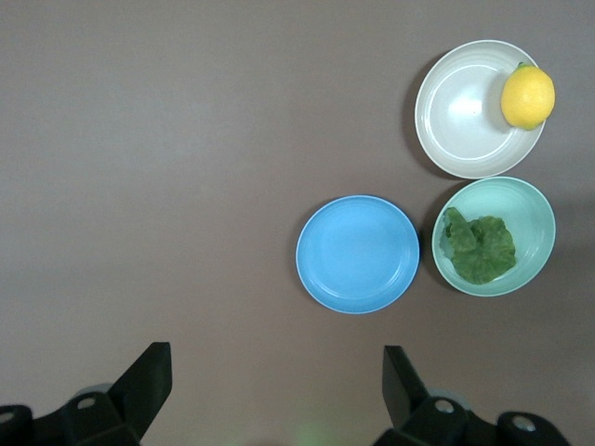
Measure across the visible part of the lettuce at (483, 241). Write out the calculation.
Real size ≈ 9.9 cm
Opposite edges: (452, 248), (511, 236)
Size in pixels = √((511 − 452)² + (248 − 236)²) = 60 px
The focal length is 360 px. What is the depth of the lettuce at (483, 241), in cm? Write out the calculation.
Depth = focal length × real size ÷ size in pixels = 360 × 9.9 ÷ 60 = 59.4 cm
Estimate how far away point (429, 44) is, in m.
0.534
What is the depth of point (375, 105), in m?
0.551
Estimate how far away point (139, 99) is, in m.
0.547
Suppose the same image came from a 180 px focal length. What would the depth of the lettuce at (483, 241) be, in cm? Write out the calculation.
Depth = focal length × real size ÷ size in pixels = 180 × 9.9 ÷ 60 = 29.7 cm
